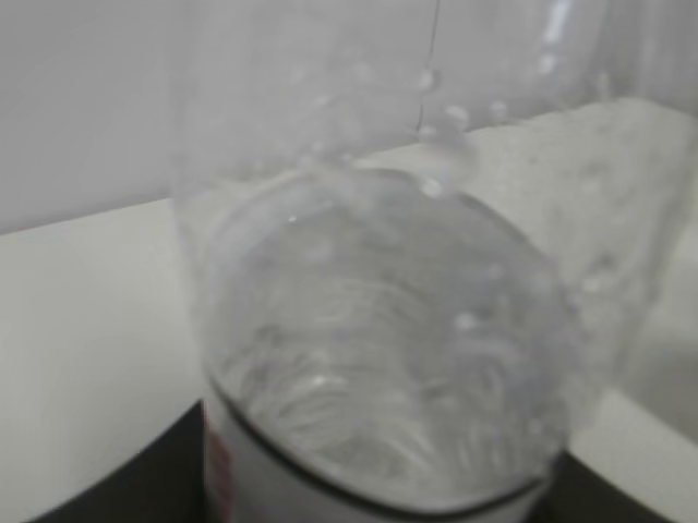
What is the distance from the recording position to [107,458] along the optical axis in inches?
7.21

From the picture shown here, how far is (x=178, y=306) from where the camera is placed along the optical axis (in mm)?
257

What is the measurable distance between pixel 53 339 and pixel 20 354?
0.014 m

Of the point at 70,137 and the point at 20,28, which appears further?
the point at 70,137

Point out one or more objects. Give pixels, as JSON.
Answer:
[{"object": "bottle", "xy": [382, 327]}]

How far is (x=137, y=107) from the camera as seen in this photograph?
31.4cm

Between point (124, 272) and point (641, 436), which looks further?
point (124, 272)

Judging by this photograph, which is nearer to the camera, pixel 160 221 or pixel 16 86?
pixel 16 86

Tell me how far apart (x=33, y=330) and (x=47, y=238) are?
0.082m

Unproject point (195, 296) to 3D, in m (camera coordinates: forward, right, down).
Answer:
(0.263, -0.075, 0.026)

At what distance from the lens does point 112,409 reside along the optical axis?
0.660 ft

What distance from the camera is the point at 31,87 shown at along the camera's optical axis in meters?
0.274

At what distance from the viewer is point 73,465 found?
180 mm

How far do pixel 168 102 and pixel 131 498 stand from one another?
291mm

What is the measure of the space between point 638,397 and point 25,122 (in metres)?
0.321

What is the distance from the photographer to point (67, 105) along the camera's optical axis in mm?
289

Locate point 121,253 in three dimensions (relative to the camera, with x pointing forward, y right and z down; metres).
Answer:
(0.292, -0.123, 0.005)

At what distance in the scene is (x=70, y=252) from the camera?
289 millimetres
